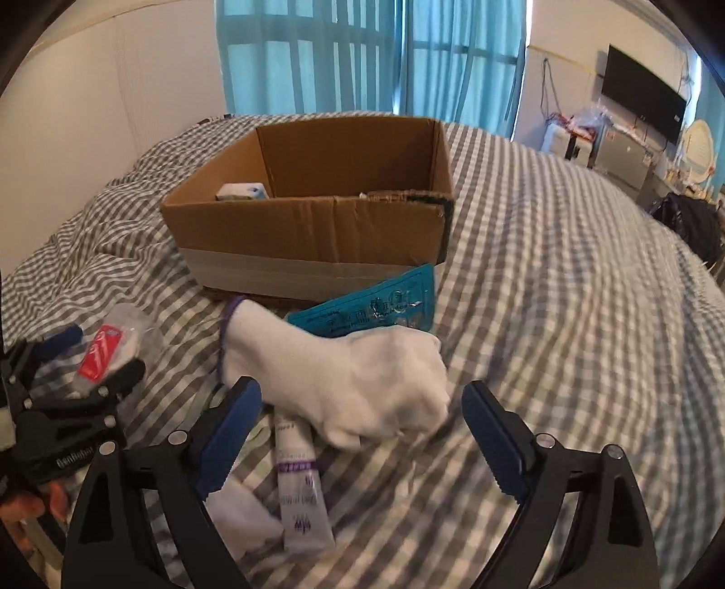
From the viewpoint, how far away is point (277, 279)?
0.663 ft

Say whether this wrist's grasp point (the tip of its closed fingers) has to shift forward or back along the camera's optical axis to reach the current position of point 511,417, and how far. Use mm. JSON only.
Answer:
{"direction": "back", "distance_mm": 53}

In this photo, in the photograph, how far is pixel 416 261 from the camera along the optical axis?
0.552 feet

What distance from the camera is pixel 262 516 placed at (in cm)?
11.6

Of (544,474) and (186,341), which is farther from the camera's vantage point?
(186,341)

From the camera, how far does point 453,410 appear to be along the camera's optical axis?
16.6cm

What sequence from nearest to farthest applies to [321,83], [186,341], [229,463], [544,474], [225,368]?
1. [544,474]
2. [229,463]
3. [225,368]
4. [186,341]
5. [321,83]

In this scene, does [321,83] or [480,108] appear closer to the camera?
[321,83]

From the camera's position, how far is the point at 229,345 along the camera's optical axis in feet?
0.426

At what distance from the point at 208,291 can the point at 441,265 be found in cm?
21.0

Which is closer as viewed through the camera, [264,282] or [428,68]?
[264,282]

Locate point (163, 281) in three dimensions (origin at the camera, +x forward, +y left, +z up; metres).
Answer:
(0.243, 0.211, 0.025)

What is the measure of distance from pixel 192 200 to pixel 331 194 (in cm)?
17.9

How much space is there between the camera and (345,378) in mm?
135

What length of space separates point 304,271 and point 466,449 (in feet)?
0.524

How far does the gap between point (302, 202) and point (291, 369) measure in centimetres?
9.0

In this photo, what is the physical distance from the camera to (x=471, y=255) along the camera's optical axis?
261 millimetres

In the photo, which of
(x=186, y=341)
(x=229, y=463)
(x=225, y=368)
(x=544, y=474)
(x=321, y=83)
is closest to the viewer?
(x=544, y=474)

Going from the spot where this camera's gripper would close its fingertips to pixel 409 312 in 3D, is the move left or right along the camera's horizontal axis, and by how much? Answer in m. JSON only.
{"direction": "right", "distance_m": 0.032}

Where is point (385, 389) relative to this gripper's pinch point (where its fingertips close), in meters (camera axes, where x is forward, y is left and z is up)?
(0.003, -0.010, -0.005)

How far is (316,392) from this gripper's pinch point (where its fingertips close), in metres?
0.025

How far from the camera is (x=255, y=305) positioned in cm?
13.6

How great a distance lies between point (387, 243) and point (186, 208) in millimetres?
142

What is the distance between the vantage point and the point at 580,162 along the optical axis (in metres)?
1.095

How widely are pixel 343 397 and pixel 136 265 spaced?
326mm

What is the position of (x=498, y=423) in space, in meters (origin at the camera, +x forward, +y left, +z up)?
(0.075, -0.043, -0.038)

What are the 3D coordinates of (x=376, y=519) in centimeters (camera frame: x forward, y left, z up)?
(12.9, -0.9, -12.6)
